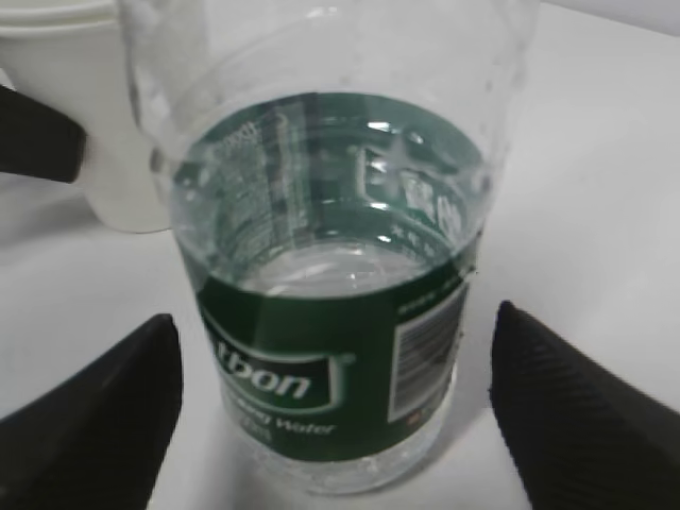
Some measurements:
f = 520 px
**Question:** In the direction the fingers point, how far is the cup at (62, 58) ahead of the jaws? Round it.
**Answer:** Approximately 7 cm.

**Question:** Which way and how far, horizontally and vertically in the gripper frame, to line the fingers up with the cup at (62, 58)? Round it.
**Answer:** It's 8 cm to the left and 6 cm up in the gripper's frame.

